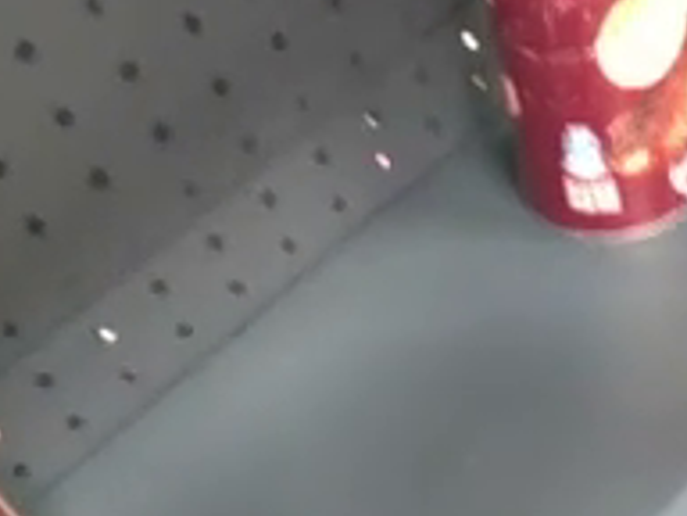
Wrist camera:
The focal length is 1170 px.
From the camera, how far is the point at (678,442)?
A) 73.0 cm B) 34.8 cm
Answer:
B)
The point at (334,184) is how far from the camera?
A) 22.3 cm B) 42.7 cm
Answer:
B)
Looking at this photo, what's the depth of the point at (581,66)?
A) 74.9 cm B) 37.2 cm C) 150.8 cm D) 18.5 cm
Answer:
B)
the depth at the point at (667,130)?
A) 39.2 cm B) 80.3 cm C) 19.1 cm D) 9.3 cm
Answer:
A)
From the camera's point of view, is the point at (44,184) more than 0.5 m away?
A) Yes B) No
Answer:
B)
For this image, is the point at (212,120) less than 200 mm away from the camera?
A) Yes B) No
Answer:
B)
